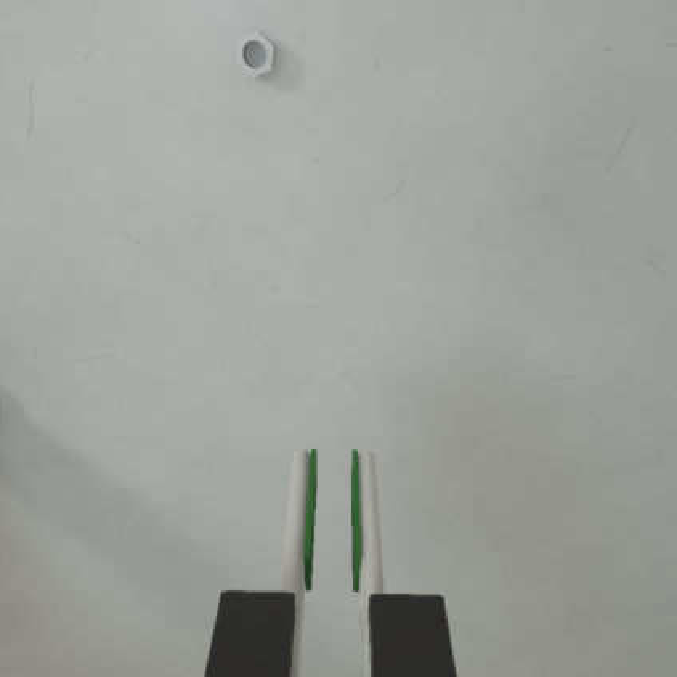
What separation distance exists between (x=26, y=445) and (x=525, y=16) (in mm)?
454

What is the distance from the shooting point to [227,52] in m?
0.305

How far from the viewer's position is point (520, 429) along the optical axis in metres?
0.430

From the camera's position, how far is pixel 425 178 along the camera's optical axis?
338 millimetres

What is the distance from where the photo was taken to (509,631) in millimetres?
557

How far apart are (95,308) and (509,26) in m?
0.307

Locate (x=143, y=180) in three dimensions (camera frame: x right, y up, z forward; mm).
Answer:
(-119, 96, 335)

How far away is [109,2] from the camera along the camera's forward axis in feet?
0.962

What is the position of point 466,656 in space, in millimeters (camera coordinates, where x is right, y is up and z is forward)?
(141, -353, 578)

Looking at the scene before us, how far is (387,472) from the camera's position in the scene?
449mm

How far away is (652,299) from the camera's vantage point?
1.244ft

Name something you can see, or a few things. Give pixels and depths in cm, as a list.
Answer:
- nut (244, 61): 29.8 cm

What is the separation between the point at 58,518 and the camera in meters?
0.468

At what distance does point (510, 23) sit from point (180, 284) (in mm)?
248

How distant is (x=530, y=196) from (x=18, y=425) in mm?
411
